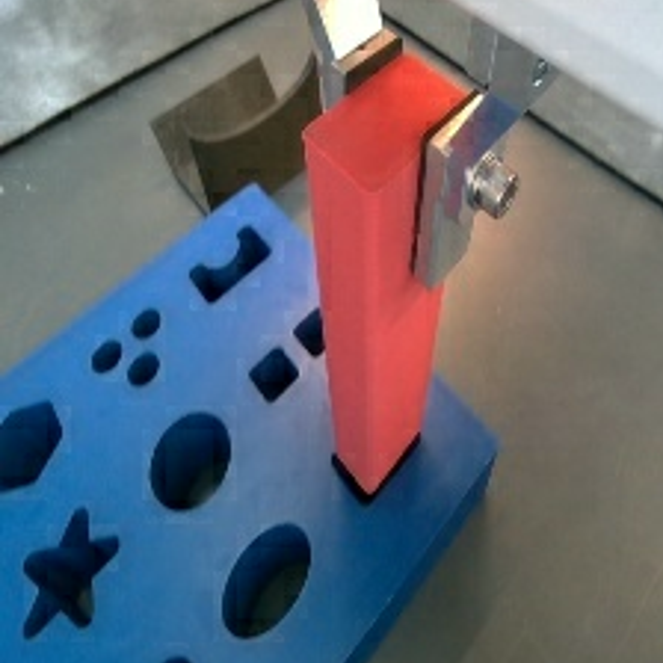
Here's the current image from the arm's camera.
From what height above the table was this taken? It's 0.276 m up.
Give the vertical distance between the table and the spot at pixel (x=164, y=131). It's 0.029 m up.
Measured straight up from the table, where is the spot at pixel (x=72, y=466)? It's 0.050 m up.
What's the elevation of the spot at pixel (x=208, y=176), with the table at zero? It's 0.043 m up.
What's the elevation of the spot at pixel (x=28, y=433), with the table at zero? Its height is 0.034 m.
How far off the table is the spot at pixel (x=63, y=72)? It's 0.018 m up.
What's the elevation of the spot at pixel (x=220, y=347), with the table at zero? Its height is 0.050 m.
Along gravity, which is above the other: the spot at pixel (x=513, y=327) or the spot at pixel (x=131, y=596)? It's the spot at pixel (x=131, y=596).
